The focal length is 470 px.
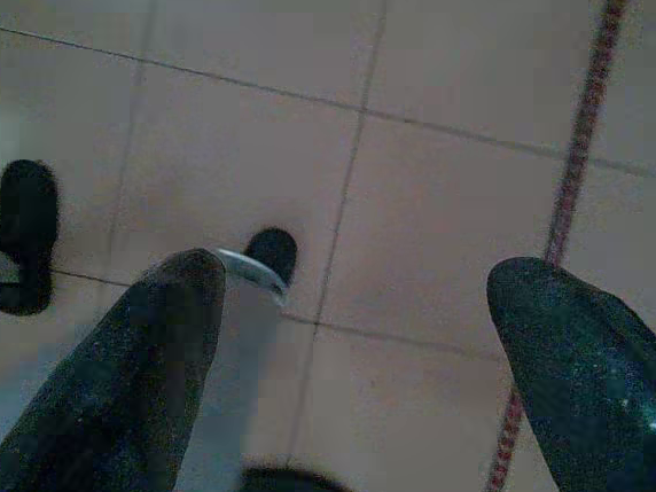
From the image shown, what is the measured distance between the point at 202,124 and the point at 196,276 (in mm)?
548

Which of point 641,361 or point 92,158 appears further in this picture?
point 92,158

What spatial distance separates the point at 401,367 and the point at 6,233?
534 mm

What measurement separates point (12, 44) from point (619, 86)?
79.0 cm

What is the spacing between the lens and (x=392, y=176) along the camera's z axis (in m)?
0.604

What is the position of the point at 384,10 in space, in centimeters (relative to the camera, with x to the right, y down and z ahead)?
(7.2, -30.4, 59.1)

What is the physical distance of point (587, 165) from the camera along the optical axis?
0.609 metres

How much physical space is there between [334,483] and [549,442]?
62.4 cm

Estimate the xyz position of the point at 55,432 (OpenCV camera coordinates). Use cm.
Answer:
(-3.3, 2.3, 5.4)

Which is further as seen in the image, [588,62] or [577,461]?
[588,62]

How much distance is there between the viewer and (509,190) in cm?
60.5

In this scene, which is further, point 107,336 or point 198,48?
point 198,48

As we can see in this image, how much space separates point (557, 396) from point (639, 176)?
0.662 metres

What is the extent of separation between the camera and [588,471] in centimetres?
7.0

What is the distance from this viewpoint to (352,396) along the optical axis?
2.053 ft

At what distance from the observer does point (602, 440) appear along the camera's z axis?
0.218ft

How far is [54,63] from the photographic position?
0.573 m

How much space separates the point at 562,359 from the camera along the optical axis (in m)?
0.075

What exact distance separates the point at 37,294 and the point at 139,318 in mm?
603

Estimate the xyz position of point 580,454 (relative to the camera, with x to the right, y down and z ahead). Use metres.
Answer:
(0.039, 0.032, 0.071)

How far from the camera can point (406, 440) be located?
63.5 centimetres
